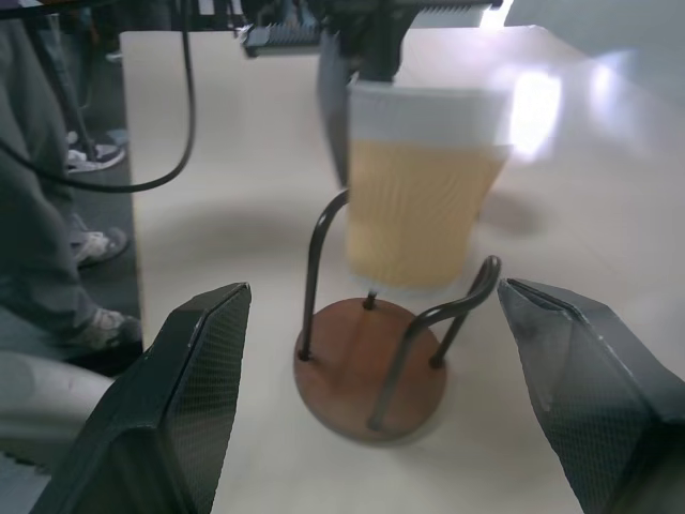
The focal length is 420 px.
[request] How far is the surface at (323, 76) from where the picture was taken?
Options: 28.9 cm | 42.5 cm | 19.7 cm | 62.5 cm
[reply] 19.7 cm
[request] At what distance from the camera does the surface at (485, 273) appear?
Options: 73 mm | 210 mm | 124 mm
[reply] 210 mm
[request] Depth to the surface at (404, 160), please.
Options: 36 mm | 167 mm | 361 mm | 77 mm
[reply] 167 mm
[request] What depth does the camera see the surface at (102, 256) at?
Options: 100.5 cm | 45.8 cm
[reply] 100.5 cm
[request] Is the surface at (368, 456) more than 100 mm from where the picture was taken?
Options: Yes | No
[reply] Yes
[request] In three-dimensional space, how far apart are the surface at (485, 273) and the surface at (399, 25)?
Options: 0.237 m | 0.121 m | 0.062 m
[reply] 0.121 m
